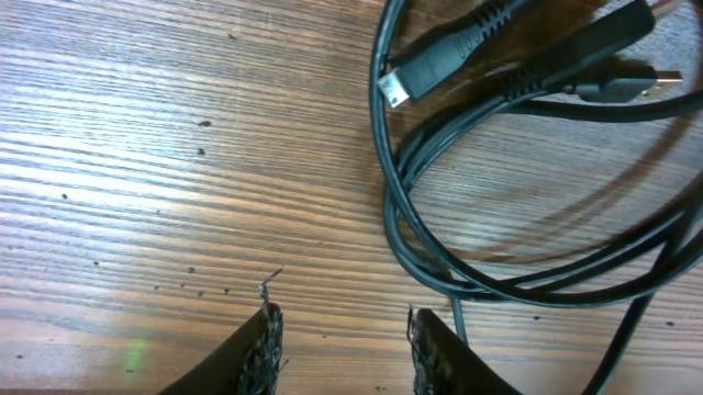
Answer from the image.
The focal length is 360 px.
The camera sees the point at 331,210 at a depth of 0.167 m.
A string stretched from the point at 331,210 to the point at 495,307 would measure 0.137 m.
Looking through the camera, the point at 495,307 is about 0.229 m away.
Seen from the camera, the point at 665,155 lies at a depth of 0.163 m.
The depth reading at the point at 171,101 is 0.129 m.
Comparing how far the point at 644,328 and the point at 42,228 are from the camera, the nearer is the point at 42,228.
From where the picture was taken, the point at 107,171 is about 0.144 m away.
